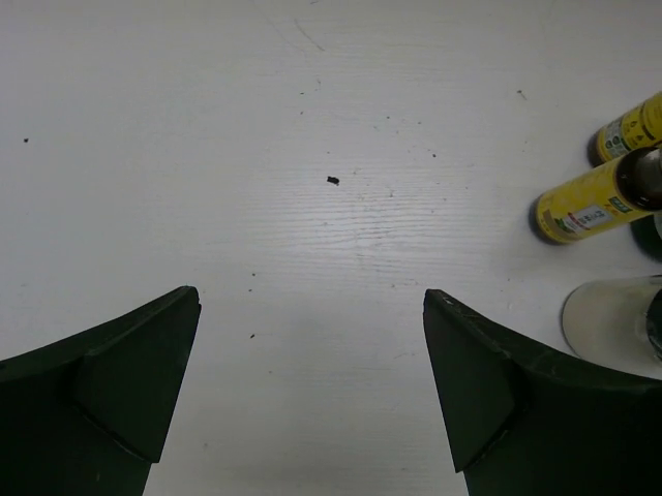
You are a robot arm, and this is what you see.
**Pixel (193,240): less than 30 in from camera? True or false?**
true

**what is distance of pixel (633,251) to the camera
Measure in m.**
approximately 0.316 m

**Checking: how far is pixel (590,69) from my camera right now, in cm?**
approximately 33.9 cm

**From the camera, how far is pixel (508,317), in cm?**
approximately 31.4 cm

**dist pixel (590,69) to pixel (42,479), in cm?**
approximately 43.0 cm

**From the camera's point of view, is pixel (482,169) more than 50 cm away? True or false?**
false

